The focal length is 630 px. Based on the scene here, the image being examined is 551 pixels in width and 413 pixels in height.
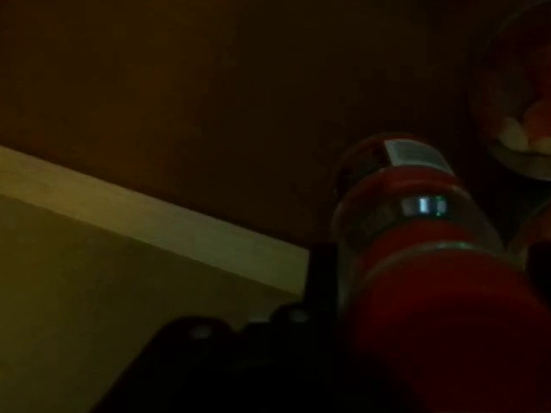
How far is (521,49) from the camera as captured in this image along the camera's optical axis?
248 mm

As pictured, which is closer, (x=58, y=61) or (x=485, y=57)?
(x=485, y=57)

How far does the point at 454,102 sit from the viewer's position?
269 mm

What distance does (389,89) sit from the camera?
0.27 m

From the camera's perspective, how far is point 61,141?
0.31 m

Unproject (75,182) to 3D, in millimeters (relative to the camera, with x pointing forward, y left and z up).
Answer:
(302, 93, 12)

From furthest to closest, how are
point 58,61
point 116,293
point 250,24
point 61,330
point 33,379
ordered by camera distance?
point 58,61 > point 250,24 > point 116,293 > point 61,330 > point 33,379

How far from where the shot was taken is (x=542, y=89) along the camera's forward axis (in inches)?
9.96

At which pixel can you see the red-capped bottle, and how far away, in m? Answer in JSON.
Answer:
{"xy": [428, 257], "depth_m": 0.132}

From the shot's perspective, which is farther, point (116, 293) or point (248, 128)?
point (248, 128)

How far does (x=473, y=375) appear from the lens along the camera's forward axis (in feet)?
0.40

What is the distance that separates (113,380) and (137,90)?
14.1 cm

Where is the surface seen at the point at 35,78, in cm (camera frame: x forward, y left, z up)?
(29.8, 11.0, 5.9)

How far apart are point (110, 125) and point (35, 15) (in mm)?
57

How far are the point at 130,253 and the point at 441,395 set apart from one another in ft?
0.55

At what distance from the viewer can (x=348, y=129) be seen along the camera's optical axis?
0.28 m

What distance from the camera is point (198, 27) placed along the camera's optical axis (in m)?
0.28

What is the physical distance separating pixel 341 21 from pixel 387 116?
0.05 m
